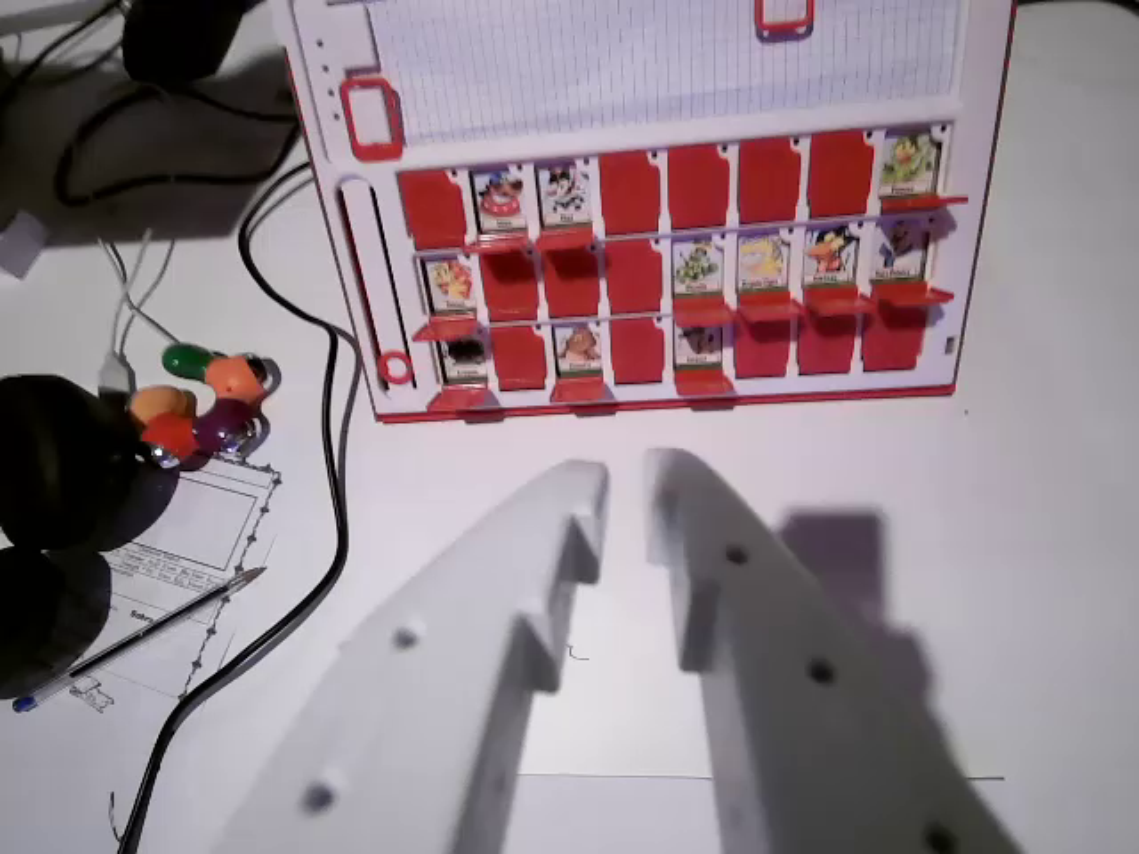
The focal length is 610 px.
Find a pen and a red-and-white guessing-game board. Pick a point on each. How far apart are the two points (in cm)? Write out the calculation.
Pen: pixel (141, 636), depth: about 32.5 cm
Red-and-white guessing-game board: pixel (659, 267), depth: about 30.3 cm
Offset across the image: about 33.0 cm
Depth offset = 32.5 - 30.3 = 2.2 cm
Distance = sqrt(offset across the image^2 + depth offset^2) = sqrt(33.0^2 + 2.2^2) = 33.1 cm
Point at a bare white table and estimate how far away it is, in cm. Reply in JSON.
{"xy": [1050, 534], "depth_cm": 29.3}
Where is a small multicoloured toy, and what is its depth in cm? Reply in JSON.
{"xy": [210, 402], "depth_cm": 37.1}
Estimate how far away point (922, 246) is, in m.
0.293
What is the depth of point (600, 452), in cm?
33.3
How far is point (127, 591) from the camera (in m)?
0.335
